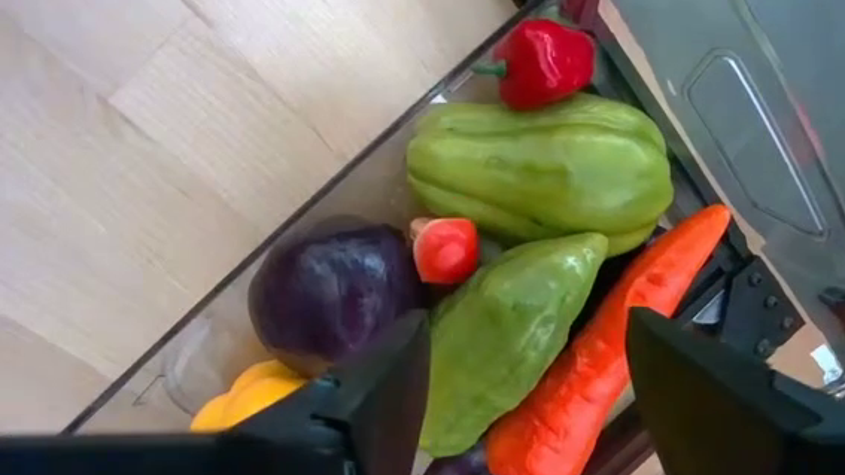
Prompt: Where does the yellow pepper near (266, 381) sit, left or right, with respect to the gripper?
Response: With respect to the fingers, the yellow pepper near (266, 381) is located on the left.

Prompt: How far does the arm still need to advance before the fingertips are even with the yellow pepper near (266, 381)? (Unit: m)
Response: The forward offset of the yellow pepper near (266, 381) from the gripper's fingertips along the gripper's axis is 0.065 metres.

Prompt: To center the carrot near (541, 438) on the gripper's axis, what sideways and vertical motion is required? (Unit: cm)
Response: The alignment correction needed for the carrot near (541, 438) in gripper coordinates is 1.7 centimetres to the right and 7.9 centimetres down.

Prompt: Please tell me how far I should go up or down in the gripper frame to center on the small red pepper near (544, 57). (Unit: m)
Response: In the gripper's own frame, the vertical correction needed to align with the small red pepper near (544, 57) is 0.060 metres up.

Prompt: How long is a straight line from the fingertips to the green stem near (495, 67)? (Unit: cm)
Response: Measured from the fingertips, the green stem near (495, 67) is 11.2 centimetres away.

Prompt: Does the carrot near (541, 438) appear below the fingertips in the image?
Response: Yep.

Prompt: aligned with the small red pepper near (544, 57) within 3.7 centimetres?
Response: nope

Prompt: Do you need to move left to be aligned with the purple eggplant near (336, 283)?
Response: yep

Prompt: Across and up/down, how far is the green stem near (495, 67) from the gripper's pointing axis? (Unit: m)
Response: The in-plane displacement from the gripper axis to the green stem near (495, 67) amounts to 0.002 metres to the left and 0.057 metres up.

